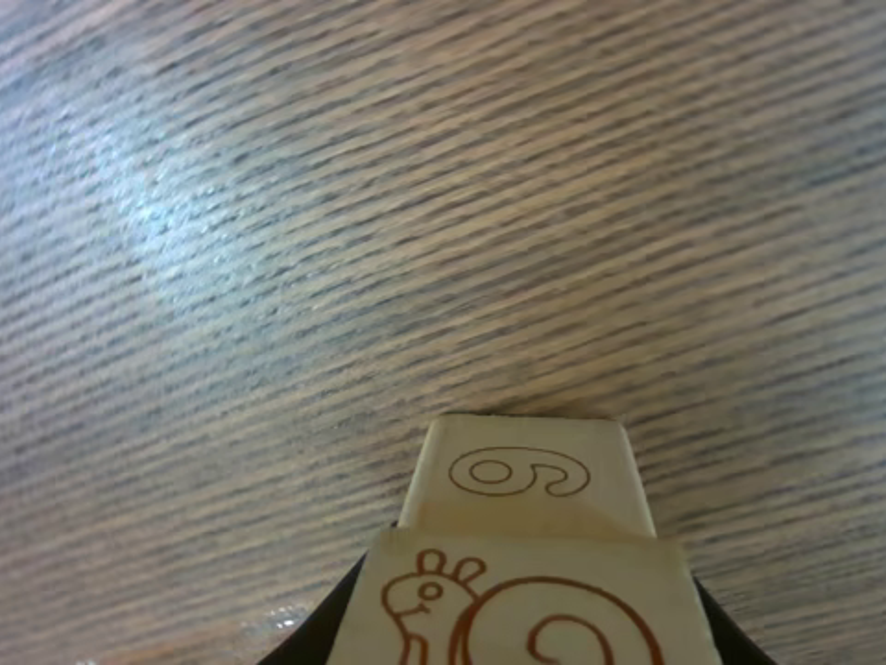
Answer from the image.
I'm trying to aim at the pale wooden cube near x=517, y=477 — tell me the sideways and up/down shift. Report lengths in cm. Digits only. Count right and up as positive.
0.0, 2.0
